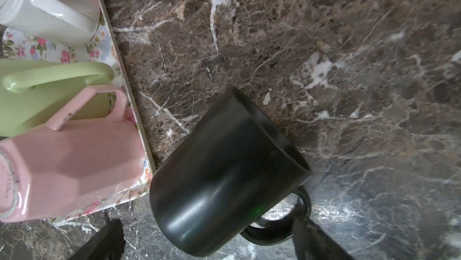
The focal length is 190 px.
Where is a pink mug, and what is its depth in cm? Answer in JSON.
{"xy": [54, 168], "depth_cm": 13.7}
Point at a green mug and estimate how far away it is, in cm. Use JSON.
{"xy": [11, 93], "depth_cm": 15.8}
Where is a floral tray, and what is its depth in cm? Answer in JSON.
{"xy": [22, 46], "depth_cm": 31.1}
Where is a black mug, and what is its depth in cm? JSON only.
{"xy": [235, 166], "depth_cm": 11.4}
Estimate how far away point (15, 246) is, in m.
0.350
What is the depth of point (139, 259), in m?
0.244
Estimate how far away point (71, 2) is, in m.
0.212
